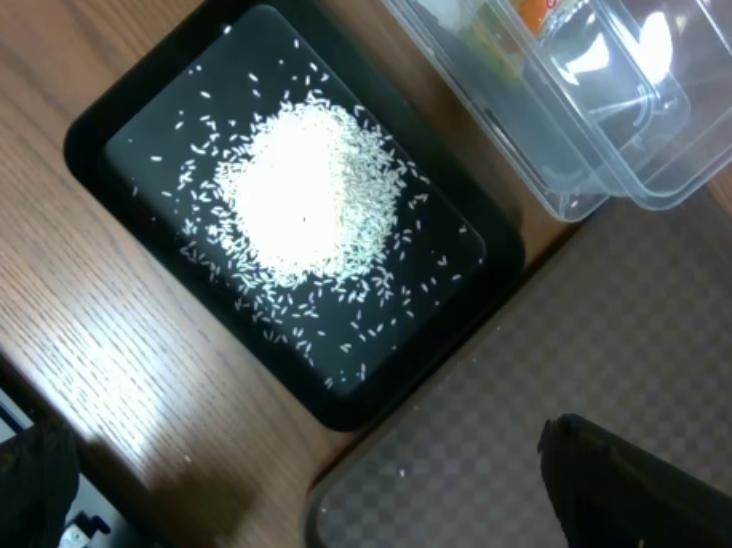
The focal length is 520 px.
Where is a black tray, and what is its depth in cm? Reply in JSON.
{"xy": [282, 35], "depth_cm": 36.5}
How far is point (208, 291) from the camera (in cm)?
36.8
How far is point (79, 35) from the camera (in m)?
0.352
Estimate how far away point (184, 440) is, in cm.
37.5
